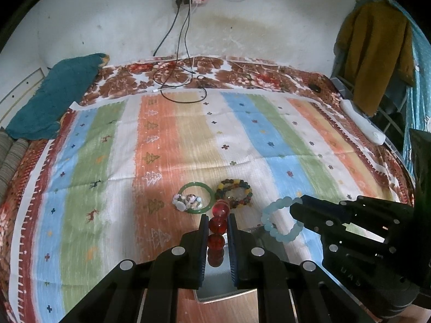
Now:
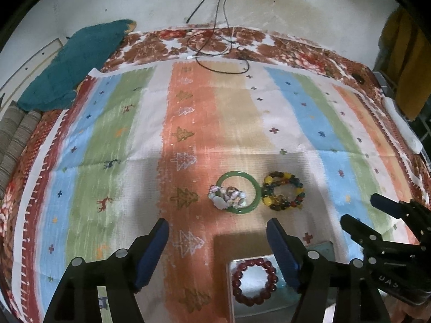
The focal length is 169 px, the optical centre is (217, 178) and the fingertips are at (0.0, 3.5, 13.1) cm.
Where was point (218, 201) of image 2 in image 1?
[179, 205]
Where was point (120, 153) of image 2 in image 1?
[102, 175]
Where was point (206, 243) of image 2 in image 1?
[172, 237]
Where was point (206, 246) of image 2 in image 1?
[173, 239]
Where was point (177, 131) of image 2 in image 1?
[146, 155]
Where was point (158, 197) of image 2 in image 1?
[134, 206]
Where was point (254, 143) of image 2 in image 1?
[208, 159]
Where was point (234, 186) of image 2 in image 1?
[193, 194]
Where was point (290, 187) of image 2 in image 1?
[240, 190]
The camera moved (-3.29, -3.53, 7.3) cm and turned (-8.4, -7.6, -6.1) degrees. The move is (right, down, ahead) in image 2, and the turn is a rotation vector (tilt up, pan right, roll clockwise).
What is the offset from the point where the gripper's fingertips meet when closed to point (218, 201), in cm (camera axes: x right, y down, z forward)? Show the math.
Match in image 1: (179, 205)
Lens distortion: small
Without the rotation = (179, 205) rotated by (8.4, 7.6, 6.1) degrees = (201, 177)
Disparity in y = 177 - 201 = -24 px
Pixels from centre = 177 - 178 = -1 px
Depth = (focal length * move down - pixels from centre * move ahead) / disparity = (169 * (-3.53) - (-1) * 7.3) / (-24) = (-596.57 - (-7.3)) / (-24) = -589.27 / (-24) = 24.6 cm
Right of the camera = (x - centre x) * depth / focal length = (218 - 217) * 24.6 / 169 = 0.1 cm
Down from the camera = (y - centre y) * depth / focal length = (201 - 178) * 24.6 / 169 = 3.3 cm
From the fingertips = (right, down, depth) - fingertips = (0.1, 3.3, 24.6) - (0.0, 3.5, 13.1) = (0.1, -0.2, 11.5) cm
Between the fingers? no
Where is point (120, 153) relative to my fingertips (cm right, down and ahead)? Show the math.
Match in image 1: (102, 175)
Lens distortion: too large to triangulate
Depth ≈ 28.1 cm
Right of the camera ≈ -18.6 cm
Down from the camera ≈ -4.9 cm
From the fingertips = (right, down, depth) - fingertips = (-18.6, -4.9, 28.1) - (0.0, 3.5, 13.1) = (-18.6, -8.4, 15.0) cm
Between the fingers? no
